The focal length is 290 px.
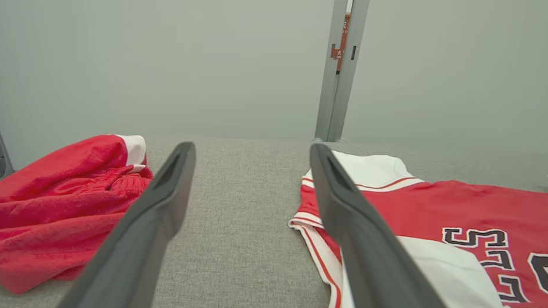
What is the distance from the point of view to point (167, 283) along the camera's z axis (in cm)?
24.0

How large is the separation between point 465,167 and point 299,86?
1.380 ft

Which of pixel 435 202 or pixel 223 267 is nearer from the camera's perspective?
pixel 223 267

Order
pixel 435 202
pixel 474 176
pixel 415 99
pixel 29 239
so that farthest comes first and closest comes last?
pixel 415 99 > pixel 474 176 > pixel 435 202 > pixel 29 239

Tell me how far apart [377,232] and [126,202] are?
0.753 ft

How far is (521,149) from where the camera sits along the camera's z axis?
0.90 meters

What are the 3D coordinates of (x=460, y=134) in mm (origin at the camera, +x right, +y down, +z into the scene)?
(529, -56, 862)

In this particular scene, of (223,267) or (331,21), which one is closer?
(223,267)

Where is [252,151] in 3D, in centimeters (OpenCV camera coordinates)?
(-3.5, -0.3, 45.5)

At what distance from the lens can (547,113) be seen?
848 millimetres

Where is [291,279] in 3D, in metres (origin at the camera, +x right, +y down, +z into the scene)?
(0.015, 0.110, 0.258)

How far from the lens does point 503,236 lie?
314 mm

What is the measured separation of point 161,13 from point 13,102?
1.730 feet

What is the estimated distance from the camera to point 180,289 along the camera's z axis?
0.778ft

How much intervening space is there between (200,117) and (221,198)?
19.49 inches

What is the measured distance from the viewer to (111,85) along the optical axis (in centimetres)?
72.3

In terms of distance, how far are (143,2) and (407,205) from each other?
69.4 cm

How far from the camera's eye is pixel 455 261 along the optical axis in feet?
0.84

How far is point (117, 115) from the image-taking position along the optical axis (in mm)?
764

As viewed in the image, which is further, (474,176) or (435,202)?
(474,176)

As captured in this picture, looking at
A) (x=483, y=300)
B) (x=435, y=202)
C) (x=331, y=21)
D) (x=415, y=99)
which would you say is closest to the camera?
(x=483, y=300)

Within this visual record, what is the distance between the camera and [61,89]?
0.71 metres

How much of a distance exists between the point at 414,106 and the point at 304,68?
322mm
